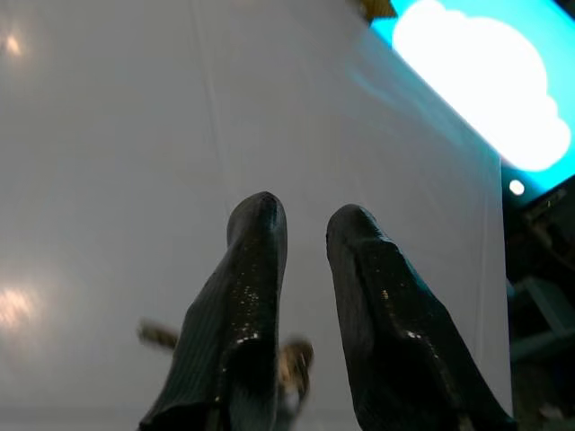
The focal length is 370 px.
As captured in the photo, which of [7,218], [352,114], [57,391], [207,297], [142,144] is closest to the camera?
[207,297]

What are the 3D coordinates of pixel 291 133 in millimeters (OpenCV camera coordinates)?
(2, -58, 266)

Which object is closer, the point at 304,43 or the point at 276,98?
the point at 276,98

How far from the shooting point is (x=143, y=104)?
198 millimetres

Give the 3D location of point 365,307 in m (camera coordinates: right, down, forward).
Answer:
(0.013, 0.016, 0.064)

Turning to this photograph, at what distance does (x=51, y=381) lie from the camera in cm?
10.6

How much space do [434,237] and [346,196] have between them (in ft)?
0.303

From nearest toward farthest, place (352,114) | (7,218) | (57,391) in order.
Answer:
1. (57,391)
2. (7,218)
3. (352,114)

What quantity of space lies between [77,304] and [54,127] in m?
0.083

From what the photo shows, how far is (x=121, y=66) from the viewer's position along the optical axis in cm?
20.6

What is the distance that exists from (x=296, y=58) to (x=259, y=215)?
1.014 feet

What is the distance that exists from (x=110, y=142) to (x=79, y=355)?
0.098 meters

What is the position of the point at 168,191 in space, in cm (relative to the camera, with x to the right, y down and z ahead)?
(-5.6, -1.0, 17.1)

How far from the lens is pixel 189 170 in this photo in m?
0.187

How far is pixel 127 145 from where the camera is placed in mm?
175

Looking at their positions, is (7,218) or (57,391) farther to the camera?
(7,218)

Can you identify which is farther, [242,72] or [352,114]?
[352,114]

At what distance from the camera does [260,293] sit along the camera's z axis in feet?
0.209

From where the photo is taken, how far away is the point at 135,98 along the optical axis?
19.7 centimetres

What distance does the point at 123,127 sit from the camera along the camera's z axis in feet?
0.590

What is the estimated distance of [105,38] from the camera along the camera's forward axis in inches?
8.40

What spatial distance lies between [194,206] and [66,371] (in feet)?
0.278

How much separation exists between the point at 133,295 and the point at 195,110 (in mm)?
126
